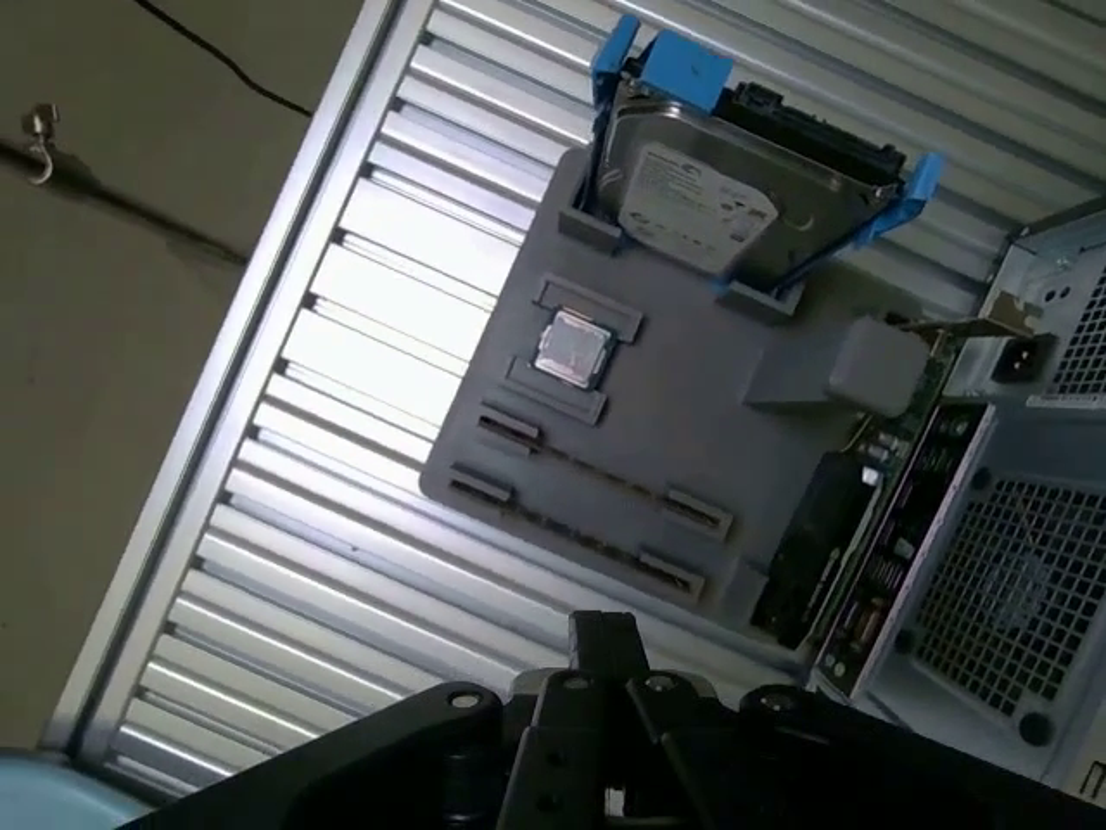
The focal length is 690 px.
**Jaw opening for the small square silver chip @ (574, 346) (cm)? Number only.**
3.6

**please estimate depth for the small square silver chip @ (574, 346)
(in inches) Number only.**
14.1

